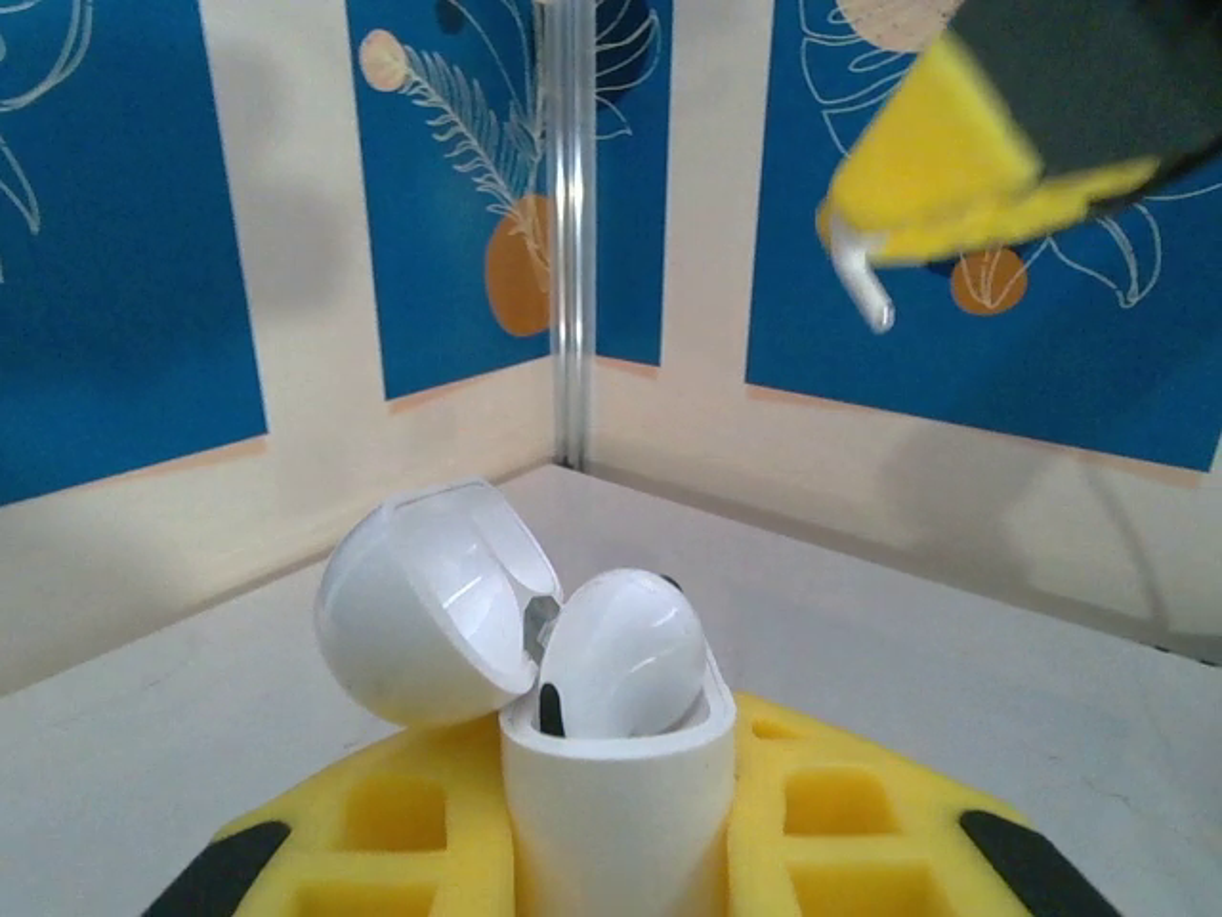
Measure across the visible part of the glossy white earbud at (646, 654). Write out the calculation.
Actual span ≈ 1.5 cm
Endpoints: (543, 654), (705, 654)
Span in pixels = 705 - 543 = 162 px
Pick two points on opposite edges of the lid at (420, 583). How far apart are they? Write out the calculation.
Actual span ≈ 2.0 cm
Endpoints: (377, 509), (494, 709)
Span in pixels = sqrt((494 - 377)^2 + (709 - 509)^2) = 232 px
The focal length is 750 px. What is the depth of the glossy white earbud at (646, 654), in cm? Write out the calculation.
Distance = focal length * actual span / span in pixels = 750 * 1.5 / 162 = 6.9 cm
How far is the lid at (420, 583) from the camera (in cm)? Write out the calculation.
Distance = focal length * actual span / span in pixels = 750 * 2.0 / 232 = 6.5 cm
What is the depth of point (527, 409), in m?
0.93
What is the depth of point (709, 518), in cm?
79.6
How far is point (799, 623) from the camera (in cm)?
61.2
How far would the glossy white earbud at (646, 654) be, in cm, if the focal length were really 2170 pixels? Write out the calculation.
Distance = focal length * actual span / span in pixels = 2170 * 1.5 / 162 = 20.1 cm
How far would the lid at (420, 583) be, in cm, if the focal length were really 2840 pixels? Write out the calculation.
Distance = focal length * actual span / span in pixels = 2840 * 2.0 / 232 = 24.5 cm
